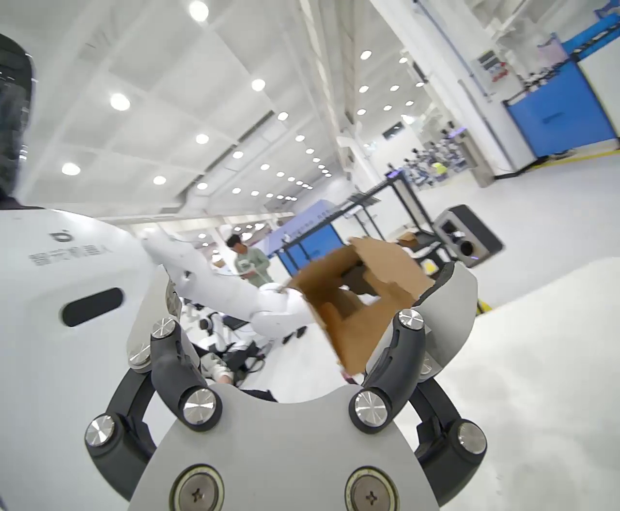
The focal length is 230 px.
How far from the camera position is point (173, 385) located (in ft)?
0.213

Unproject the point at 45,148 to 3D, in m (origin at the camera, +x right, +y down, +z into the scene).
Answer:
(-2.931, -1.293, 2.650)

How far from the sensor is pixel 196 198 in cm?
552.2

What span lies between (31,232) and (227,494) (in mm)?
305

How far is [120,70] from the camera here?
2.449 m

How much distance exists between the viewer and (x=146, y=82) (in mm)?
2719

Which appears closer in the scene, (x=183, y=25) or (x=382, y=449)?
(x=382, y=449)

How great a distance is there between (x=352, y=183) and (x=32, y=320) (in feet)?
20.936

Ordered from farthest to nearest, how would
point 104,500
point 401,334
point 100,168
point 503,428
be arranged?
point 100,168 > point 503,428 > point 104,500 > point 401,334

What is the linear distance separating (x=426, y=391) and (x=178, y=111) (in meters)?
4.224

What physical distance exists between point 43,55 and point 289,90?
11.050ft

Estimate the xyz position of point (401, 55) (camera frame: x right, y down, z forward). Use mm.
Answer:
(2338, -4194, 4509)

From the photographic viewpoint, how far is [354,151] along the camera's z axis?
223.70 inches

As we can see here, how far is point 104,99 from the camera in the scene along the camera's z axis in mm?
2612

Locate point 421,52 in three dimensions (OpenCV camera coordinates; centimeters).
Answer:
(196.1, -303.1, 316.2)

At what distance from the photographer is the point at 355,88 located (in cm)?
457.6

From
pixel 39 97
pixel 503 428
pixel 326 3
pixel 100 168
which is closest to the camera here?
pixel 503 428

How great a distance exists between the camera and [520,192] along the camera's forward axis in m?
2.780

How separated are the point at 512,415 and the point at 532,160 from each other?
4906 millimetres

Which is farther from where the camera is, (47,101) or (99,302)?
(47,101)

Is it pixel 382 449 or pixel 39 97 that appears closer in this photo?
pixel 382 449

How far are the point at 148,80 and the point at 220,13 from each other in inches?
45.45

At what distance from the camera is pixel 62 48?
6.364 ft
